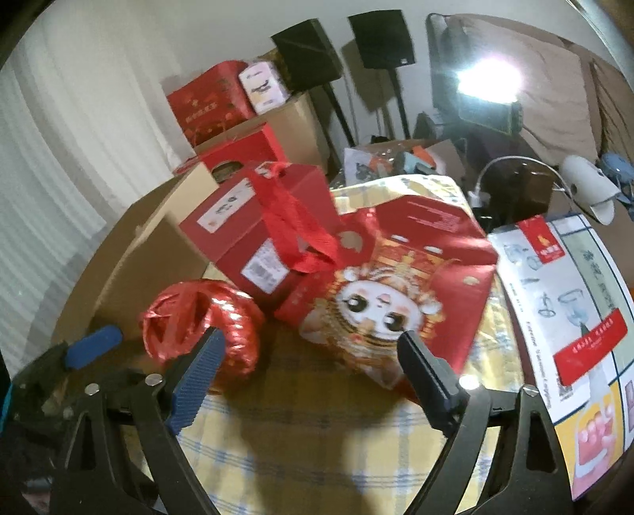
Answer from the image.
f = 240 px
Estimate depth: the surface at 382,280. 7.6 in.
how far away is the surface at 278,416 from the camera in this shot 6.6 in.
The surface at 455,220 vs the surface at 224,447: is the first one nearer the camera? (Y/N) N.
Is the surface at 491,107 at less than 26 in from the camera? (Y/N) Y.
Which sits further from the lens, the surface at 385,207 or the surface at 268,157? The surface at 268,157.
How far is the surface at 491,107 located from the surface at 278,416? 24.2 in.
